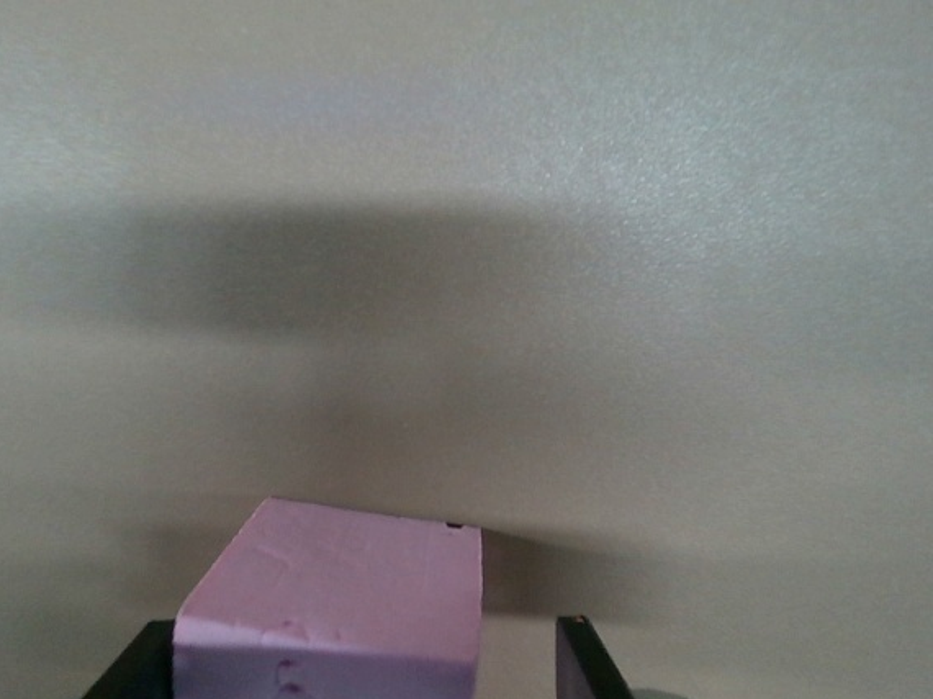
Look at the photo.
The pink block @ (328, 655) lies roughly 4 centimeters from the fingertips.
